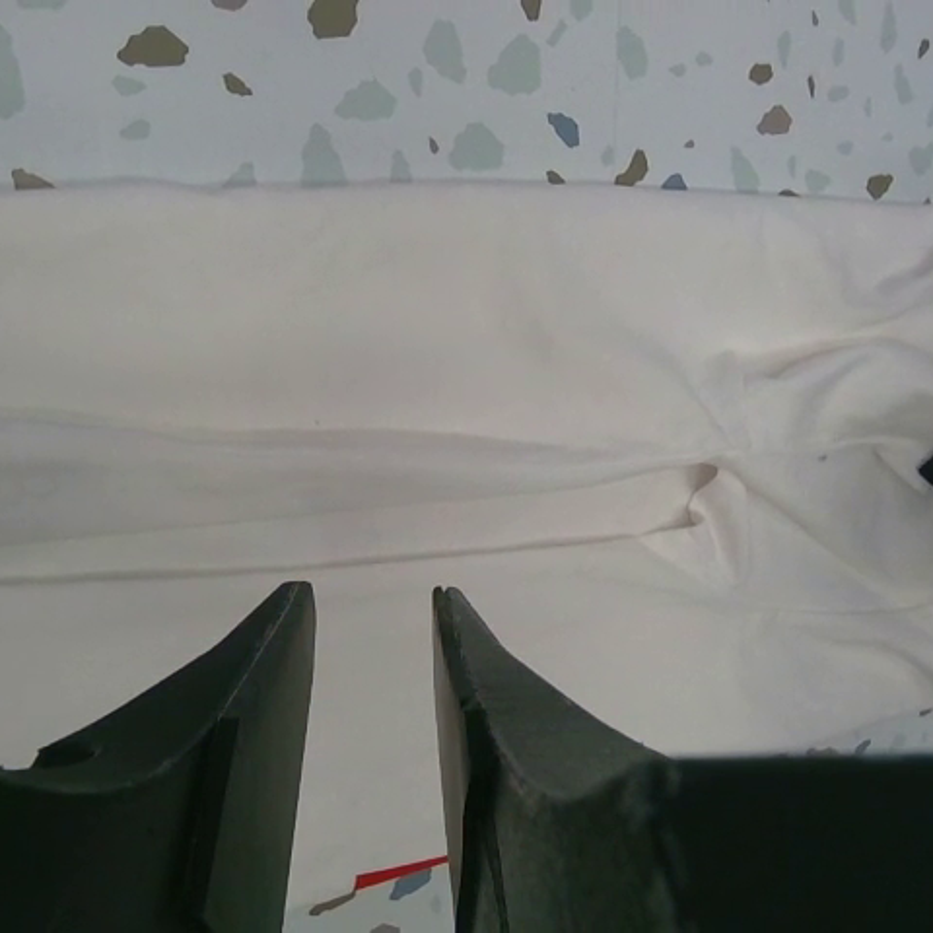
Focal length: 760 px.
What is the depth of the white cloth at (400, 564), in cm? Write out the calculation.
Physical span ~ 24.7 cm
Edge pixels: (399, 192), (402, 862)
Apparent span = sqrt((402 - 399)**2 + (862 - 192)**2) = 670 px
Distance = focal length * physical span / apparent span = 760 * 24.7 / 670 = 28.0 cm
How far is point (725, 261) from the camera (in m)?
0.32
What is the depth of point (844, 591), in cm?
39.0
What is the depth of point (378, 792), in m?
0.28
